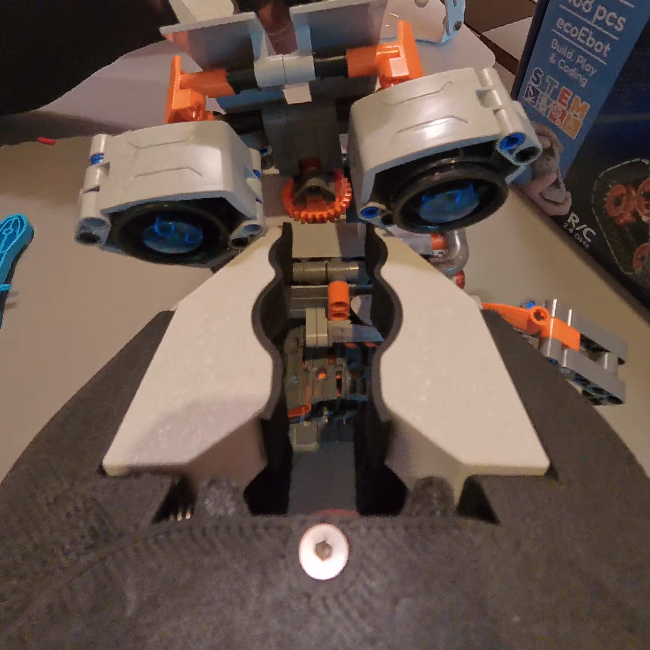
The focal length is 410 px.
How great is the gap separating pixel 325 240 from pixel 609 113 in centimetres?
18.5

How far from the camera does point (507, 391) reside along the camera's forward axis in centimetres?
7.7

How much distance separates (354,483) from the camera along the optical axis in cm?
22.6

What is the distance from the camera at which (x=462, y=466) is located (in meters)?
0.07

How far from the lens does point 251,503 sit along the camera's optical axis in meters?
0.22

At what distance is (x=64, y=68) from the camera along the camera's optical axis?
0.30 m

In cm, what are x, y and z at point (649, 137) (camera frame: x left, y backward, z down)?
(-16.5, -19.5, -9.6)

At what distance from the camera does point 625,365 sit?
242 millimetres

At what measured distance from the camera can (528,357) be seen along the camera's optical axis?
83mm

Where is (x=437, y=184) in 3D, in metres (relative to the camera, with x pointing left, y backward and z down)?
(-0.029, -0.101, -0.037)

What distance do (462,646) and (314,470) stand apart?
18.8 centimetres

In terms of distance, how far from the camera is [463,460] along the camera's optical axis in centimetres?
6.7

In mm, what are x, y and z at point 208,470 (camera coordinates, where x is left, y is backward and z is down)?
(18, -68, 22)

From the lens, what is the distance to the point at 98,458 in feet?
0.22

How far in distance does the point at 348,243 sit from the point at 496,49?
1.278ft
